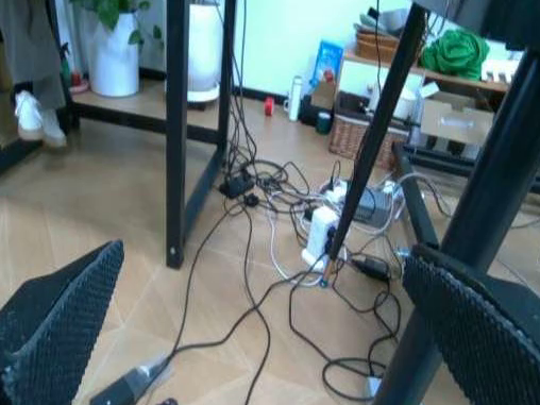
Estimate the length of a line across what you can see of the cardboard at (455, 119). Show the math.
True size ≈ 24.9 cm
Edges: (451, 139), (462, 95)
Size in the image = √((462 − 451)² + (139 − 95)²) = 45 px
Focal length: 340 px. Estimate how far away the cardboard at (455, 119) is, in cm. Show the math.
Distance from the camera = focal length × true size / size in the image = 340 × 24.9 / 45 = 188.1 cm
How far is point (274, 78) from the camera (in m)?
2.577
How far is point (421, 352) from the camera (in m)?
0.385
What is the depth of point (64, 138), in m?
1.662
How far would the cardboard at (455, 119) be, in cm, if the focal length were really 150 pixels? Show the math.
Distance from the camera = focal length × true size / size in the image = 150 × 24.9 / 45 = 83.0 cm
